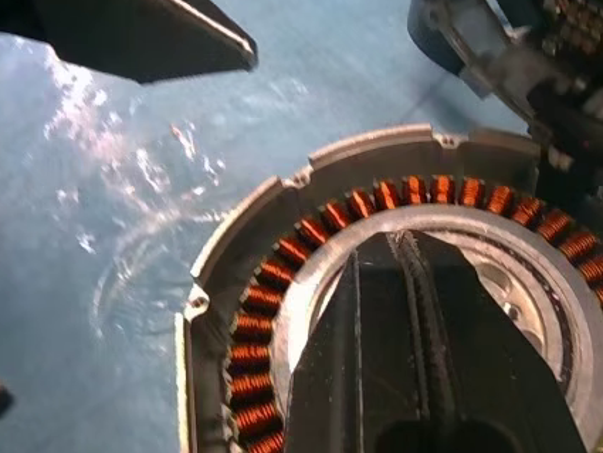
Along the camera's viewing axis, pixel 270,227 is 123 mm out.
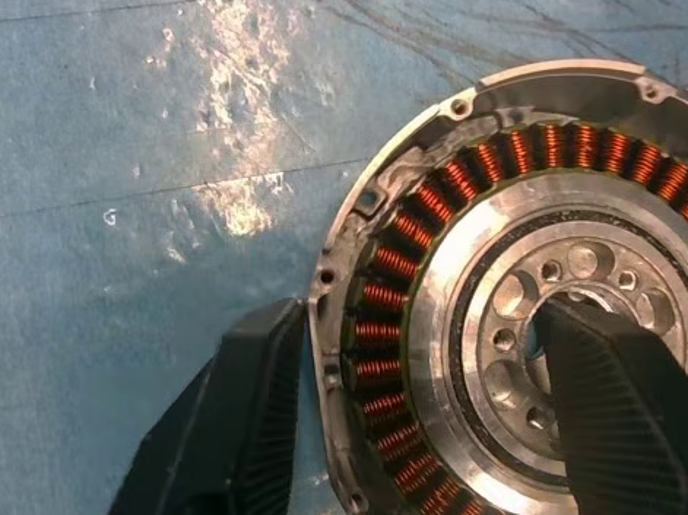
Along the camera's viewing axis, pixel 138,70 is 117 mm out.
